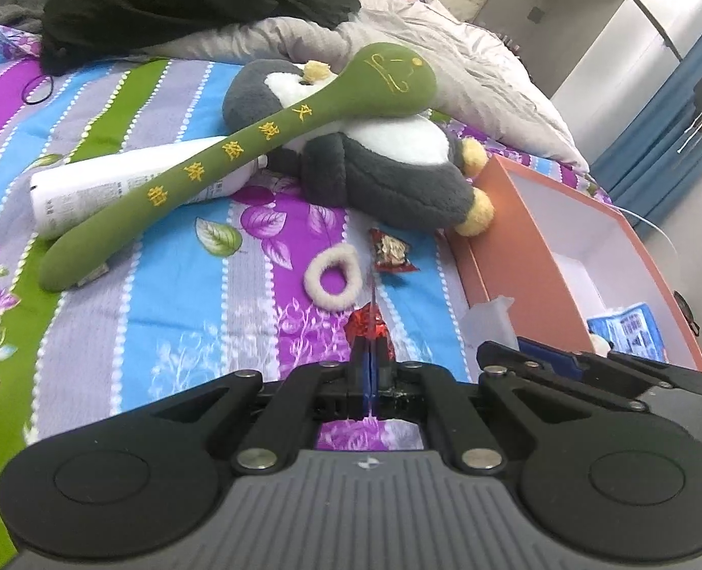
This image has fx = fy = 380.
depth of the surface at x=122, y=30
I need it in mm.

354 millimetres

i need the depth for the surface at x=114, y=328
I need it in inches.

9.5 inches

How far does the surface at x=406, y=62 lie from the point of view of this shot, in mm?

358 millimetres

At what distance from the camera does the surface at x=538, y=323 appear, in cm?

31.0 centimetres

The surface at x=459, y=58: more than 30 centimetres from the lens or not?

yes

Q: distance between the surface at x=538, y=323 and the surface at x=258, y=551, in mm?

323 millimetres

